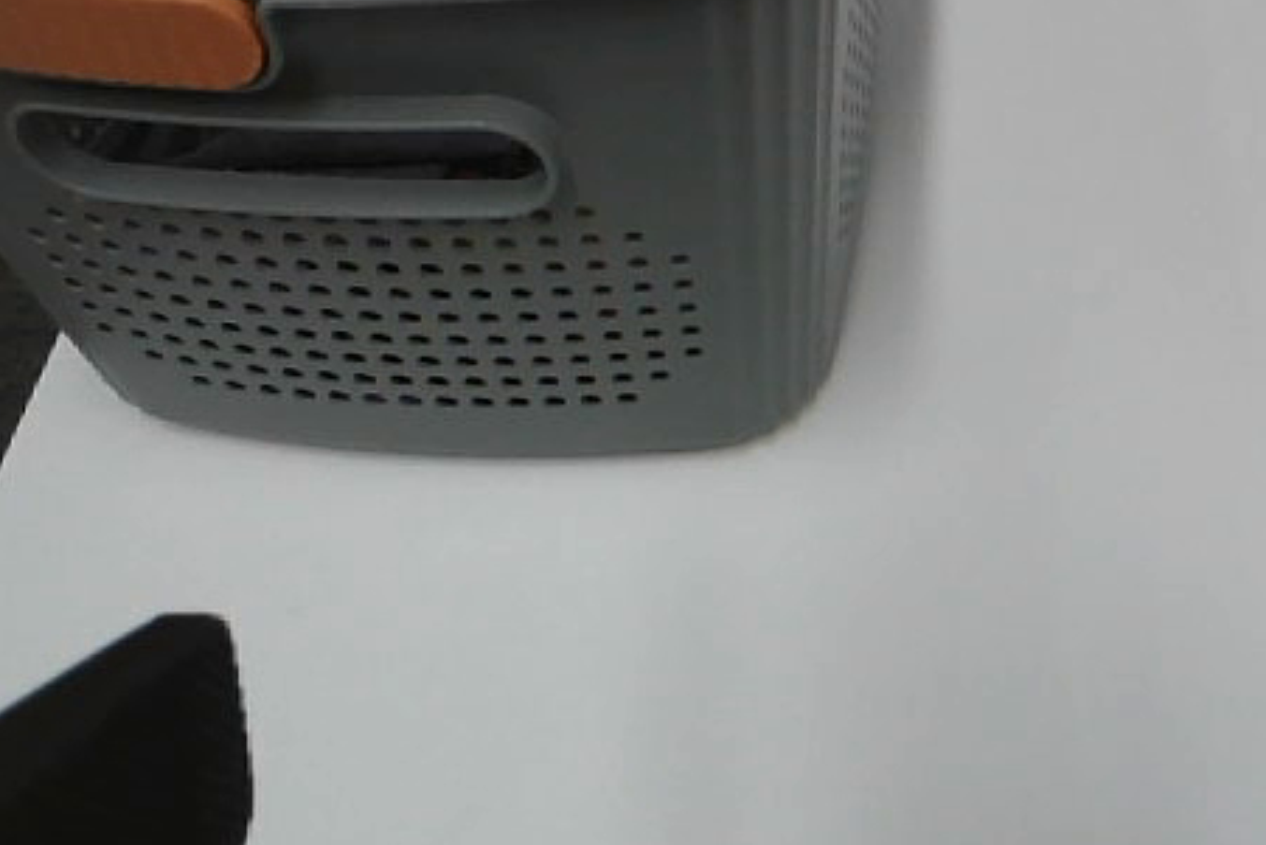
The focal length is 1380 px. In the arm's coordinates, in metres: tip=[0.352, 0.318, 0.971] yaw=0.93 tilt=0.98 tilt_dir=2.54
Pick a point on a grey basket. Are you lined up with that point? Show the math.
Grey basket: at (467, 265)
Going straight down, the gripper lands: below the image
Gap right in the image ~ -0.086 m
Gap up in the image ~ 0.170 m
Image right, in the arm's axes = (cos(yaw), sin(yaw)) = (cos(0.93), sin(0.93)) = (0.598, 0.802)
Image up, in the arm's axes = (-sin(yaw), cos(yaw)) = (-0.802, 0.598)
Move = gap right * image right + gap up * image up = -0.086 * (0.598, 0.802) + 0.170 * (-0.802, 0.598) = (-0.188, 0.033) m
Target = tip + move = (0.352, 0.318) + (-0.188, 0.033) = (0.164, 0.351) m
Distance to move = sqrt((-0.188)**2 + 0.033**2) = 0.191 m
Lined up (within 0.02 m)? 0.191 >= 0.02, so no
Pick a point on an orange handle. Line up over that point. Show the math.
Orange handle: at (74, 23)
Going straight down, the gripper lands: below the image
Gap right in the image ~ -0.142 m
Gap up in the image ~ 0.162 m
Image right, in the arm's axes = (cos(yaw), sin(yaw)) = (cos(0.93), sin(0.93)) = (0.598, 0.802)
Image up, in the arm's axes = (-sin(yaw), cos(yaw)) = (-0.802, 0.598)
Move = gap right * image right + gap up * image up = -0.142 * (0.598, 0.802) + 0.162 * (-0.802, 0.598) = (-0.215, -0.017) m
Target = tip + move = (0.352, 0.318) + (-0.215, -0.017) = (0.137, 0.301) m
Distance to move = sqrt((-0.215)**2 + (-0.017)**2) = 0.216 m
Lined up to begin with (within 0.02 m)? 0.216 >= 0.02, so no
